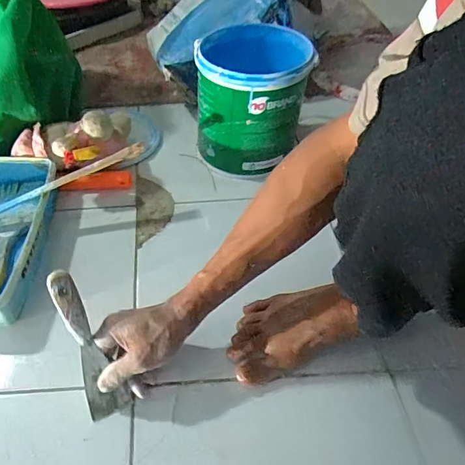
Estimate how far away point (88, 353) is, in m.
0.453
